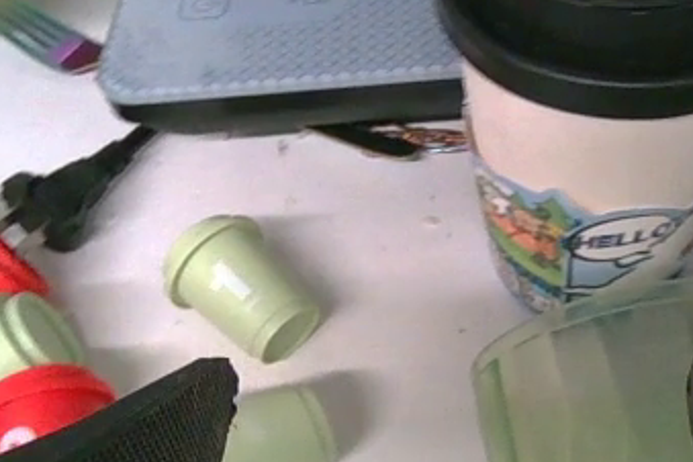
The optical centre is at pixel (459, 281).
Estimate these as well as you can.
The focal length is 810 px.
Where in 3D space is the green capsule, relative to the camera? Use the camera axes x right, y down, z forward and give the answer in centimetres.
(-6.6, 0.1, 24.0)
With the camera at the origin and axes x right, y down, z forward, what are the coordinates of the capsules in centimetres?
(-4.9, 4.5, 21.2)
